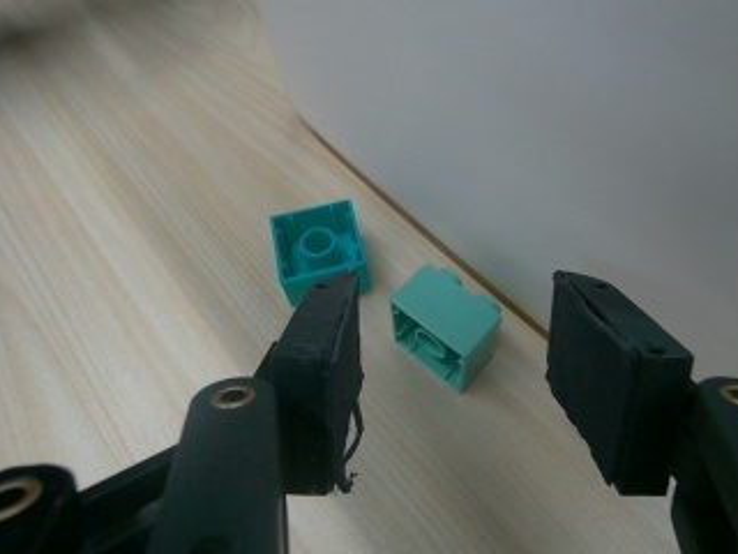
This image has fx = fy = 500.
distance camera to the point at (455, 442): 0.16 m.
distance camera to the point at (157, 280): 0.21 m.
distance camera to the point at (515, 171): 0.13 m.
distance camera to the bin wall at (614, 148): 0.10 m.
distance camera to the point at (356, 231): 0.19 m.
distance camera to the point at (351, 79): 0.17 m.
